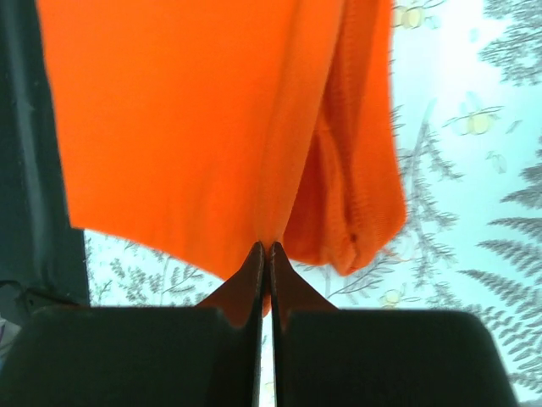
Camera-to-point column 324, row 209 range?
around 17.0 centimeters

please estimate depth for point column 117, row 64
around 19.1 centimeters

Determine whether point column 318, row 87 is positioned at a distance of less than 6.5 centimeters from the camera.
no

Compare point column 283, row 138 with point column 359, row 364: which one is closer to the camera?
point column 359, row 364

Kindly provide the distance between point column 167, row 84 and point column 117, row 64.
around 3.6 centimeters

